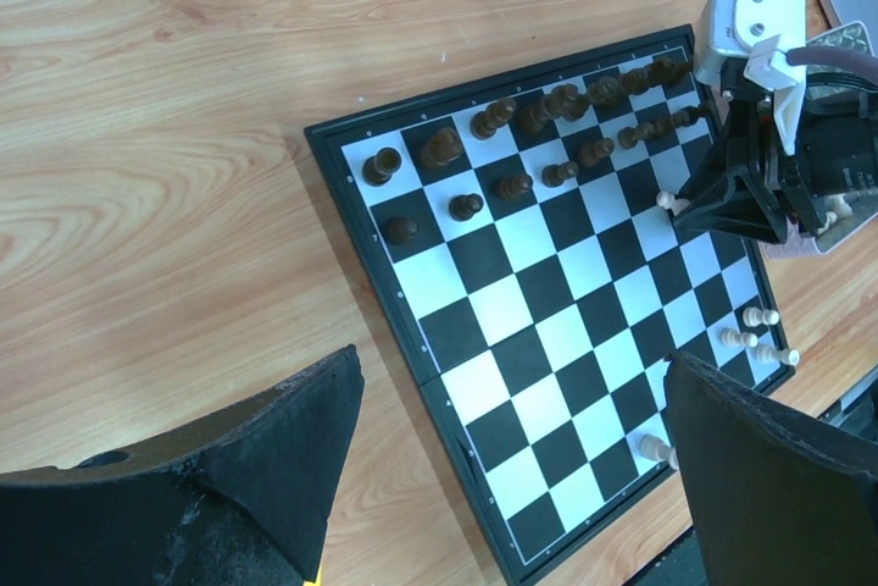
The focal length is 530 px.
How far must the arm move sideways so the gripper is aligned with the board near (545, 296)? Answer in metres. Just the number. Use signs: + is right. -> 0.019
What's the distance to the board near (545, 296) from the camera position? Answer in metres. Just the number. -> 0.355
